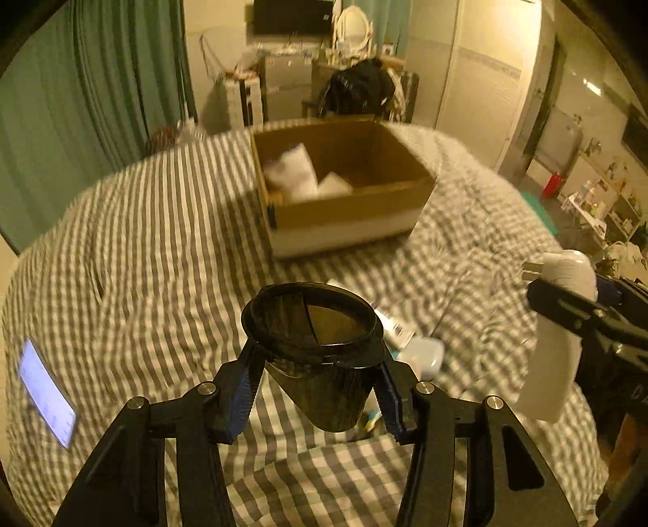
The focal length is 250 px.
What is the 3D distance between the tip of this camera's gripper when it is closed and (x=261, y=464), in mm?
134

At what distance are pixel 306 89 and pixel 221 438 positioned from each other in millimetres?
2275

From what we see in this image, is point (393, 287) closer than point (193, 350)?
No

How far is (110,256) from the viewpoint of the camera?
0.316 metres

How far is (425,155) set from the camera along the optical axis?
51.0 cm

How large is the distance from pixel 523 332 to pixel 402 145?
0.311 meters

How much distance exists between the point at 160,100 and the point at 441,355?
2.536m

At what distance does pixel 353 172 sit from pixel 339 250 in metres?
0.197

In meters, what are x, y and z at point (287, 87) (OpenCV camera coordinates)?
(-0.213, -1.519, 1.564)

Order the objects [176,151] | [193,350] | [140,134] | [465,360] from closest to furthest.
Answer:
[465,360] → [193,350] → [176,151] → [140,134]

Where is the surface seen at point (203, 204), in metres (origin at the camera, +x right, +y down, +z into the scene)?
(-0.195, -0.128, 0.396)

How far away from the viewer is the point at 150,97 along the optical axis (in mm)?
1382

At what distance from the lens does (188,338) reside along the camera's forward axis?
26.9 centimetres

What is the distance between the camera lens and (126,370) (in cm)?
23.1

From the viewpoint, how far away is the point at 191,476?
39 millimetres

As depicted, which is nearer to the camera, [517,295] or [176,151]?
[517,295]

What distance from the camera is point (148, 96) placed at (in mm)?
1358

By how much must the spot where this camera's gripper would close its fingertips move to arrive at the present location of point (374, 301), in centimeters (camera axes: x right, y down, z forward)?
(7.5, -0.5, 17.6)

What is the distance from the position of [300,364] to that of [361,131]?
16.67 inches

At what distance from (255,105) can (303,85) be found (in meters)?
0.467

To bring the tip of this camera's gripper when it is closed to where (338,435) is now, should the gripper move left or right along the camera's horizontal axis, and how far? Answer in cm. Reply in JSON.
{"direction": "right", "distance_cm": 2.2}

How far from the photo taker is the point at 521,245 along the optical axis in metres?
0.358

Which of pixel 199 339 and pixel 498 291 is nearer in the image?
pixel 199 339

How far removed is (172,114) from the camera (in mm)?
1626

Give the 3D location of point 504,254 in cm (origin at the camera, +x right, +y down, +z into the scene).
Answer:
(35.0, -4.4, 36.1)

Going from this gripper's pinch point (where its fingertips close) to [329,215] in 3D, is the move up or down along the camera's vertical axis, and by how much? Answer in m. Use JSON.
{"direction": "up", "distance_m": 0.105}

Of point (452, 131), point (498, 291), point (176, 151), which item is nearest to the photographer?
point (498, 291)
